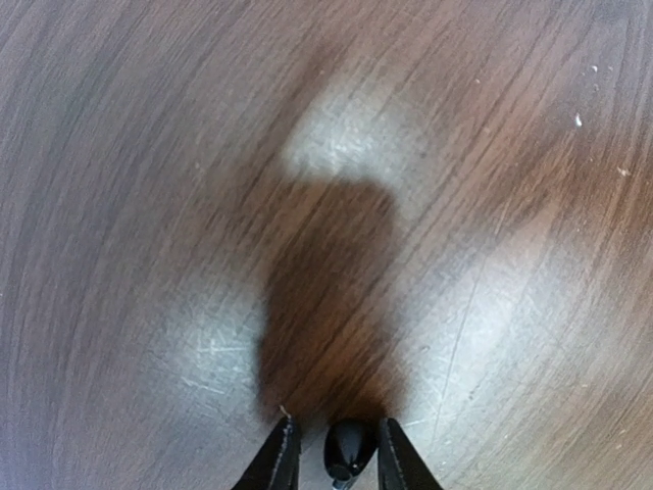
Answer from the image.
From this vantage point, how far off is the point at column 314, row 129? About 81 millimetres
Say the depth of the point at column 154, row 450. About 97 millimetres
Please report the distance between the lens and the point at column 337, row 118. About 81 millimetres
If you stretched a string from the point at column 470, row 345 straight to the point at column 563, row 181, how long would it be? About 55 millimetres
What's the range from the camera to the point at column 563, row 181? About 84 millimetres
